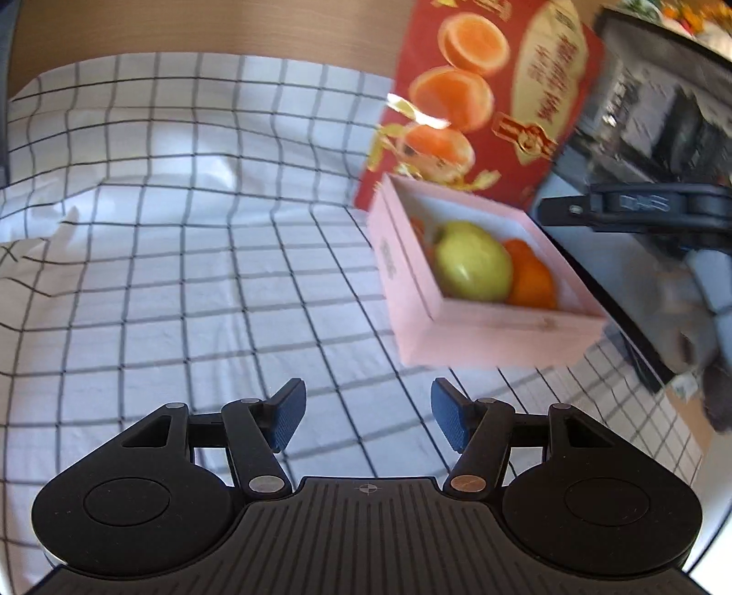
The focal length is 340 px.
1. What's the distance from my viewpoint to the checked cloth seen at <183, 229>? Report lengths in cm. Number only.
29.2
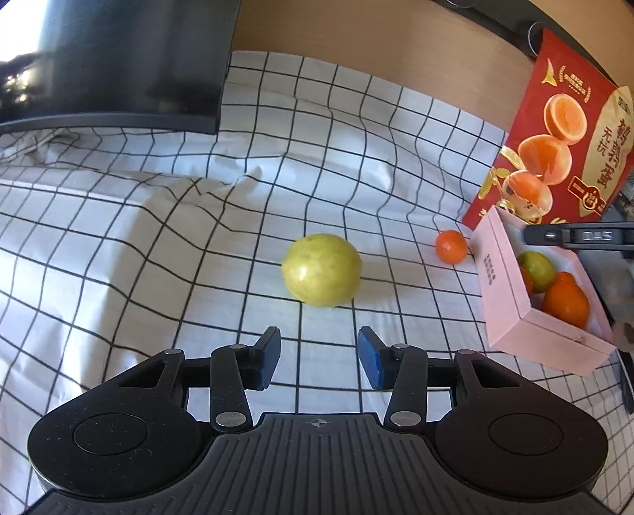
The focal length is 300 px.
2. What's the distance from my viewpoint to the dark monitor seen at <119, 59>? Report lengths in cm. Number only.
20.0
